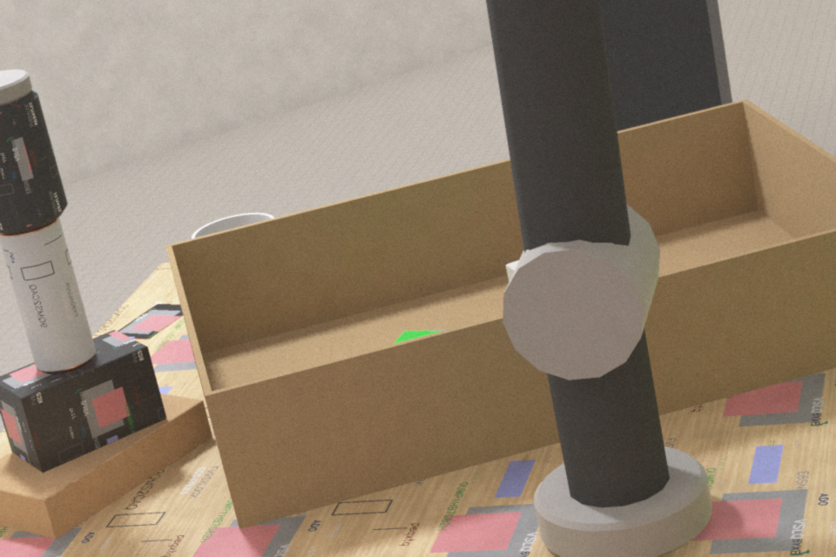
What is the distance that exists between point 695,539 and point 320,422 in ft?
1.06

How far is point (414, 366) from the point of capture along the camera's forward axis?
1597mm

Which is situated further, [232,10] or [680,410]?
[232,10]

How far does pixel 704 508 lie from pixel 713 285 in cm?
23.6

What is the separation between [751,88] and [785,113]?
0.24 metres

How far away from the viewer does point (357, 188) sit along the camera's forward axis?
461.4cm

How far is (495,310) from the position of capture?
1933 mm

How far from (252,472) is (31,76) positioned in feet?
11.74

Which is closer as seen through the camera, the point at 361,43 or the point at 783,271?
the point at 783,271

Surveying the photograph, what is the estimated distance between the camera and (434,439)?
1.62 meters

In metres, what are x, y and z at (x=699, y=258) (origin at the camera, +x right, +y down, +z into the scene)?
(0.276, -0.019, 1.954)

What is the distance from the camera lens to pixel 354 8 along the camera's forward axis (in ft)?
17.65

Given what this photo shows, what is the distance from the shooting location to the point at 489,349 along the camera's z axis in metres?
1.60

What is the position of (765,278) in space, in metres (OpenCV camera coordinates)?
(0.284, 0.000, 1.634)

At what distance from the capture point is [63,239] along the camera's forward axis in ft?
5.53

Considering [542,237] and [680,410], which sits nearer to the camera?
[542,237]

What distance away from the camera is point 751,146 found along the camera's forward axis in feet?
6.62
